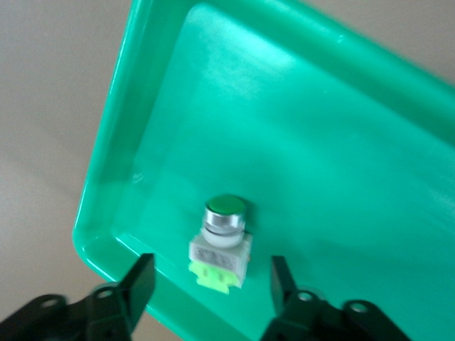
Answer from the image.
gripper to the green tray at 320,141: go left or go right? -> Right.
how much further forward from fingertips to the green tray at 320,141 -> Roughly 7 mm.
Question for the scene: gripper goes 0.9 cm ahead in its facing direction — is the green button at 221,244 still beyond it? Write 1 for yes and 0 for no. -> 1
